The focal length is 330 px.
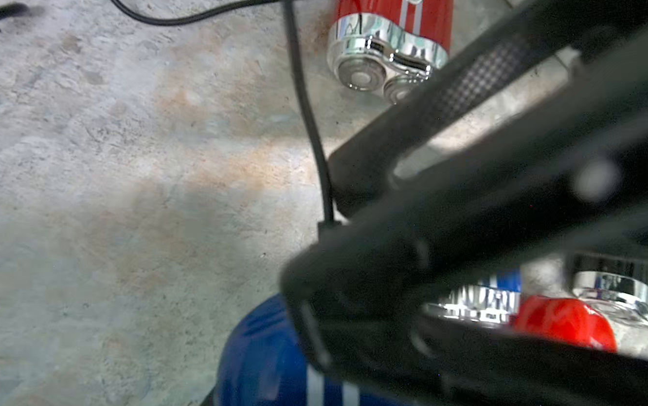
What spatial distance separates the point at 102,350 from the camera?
0.12 m

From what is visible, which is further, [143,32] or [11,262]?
[143,32]

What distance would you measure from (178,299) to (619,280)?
21.6 cm

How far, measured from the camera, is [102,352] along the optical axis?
0.384 ft

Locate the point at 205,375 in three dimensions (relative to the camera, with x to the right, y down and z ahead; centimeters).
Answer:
(-4.5, 6.2, 12.6)

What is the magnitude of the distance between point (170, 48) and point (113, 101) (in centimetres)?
2.9

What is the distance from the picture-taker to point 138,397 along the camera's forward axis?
119mm

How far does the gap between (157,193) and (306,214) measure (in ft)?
0.20

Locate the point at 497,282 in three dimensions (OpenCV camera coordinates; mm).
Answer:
(72, 31, 132)

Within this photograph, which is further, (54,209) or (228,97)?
(228,97)

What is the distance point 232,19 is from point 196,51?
22 millimetres

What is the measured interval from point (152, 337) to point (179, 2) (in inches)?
4.92

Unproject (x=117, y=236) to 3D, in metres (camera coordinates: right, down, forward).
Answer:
(-0.076, 0.012, 0.123)

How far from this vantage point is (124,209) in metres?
0.12

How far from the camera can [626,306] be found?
0.541 feet

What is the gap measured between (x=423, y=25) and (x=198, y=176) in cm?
10.9

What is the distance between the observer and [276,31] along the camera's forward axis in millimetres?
151

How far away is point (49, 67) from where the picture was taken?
0.401 feet

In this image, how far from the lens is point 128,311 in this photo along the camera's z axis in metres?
0.12

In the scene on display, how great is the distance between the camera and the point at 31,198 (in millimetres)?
116
